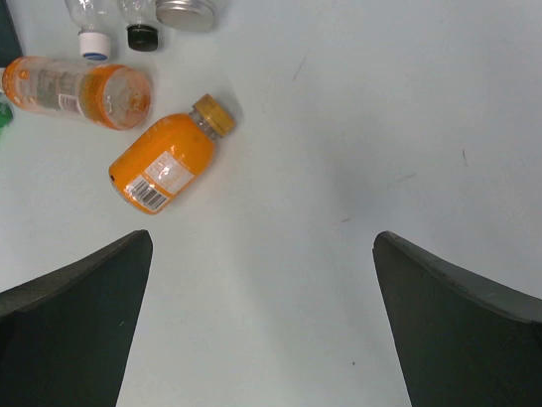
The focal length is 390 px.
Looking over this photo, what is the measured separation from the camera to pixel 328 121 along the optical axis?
0.33 m

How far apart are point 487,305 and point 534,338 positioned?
15 mm

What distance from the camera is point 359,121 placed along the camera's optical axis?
1.061ft

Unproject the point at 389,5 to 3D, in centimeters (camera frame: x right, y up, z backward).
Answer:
(9.7, 16.1, -31.1)

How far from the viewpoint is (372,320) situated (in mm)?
323

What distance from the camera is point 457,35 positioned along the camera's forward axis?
29.2cm

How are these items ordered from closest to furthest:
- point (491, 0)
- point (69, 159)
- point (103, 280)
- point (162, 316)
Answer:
point (103, 280) < point (491, 0) < point (162, 316) < point (69, 159)

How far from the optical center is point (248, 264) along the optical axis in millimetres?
368

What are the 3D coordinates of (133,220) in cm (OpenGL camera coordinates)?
(-15.1, -1.9, -42.4)

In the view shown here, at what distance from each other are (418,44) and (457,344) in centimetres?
27.8

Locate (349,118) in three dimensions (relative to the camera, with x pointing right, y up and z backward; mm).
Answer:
(66, 72, -326)

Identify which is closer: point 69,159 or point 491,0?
point 491,0

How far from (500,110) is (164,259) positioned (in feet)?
1.09

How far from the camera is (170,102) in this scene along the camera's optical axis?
402 mm

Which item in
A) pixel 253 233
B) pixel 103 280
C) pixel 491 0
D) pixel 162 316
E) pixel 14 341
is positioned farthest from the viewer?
pixel 162 316

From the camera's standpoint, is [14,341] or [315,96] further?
[315,96]

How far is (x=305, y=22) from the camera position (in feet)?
1.12

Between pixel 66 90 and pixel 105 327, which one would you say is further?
pixel 66 90

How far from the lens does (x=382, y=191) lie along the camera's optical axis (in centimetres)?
31.7

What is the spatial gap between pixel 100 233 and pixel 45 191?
4.33 inches

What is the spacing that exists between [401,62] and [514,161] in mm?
113

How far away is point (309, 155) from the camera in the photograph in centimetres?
34.2

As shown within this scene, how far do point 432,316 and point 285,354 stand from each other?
11.02 inches
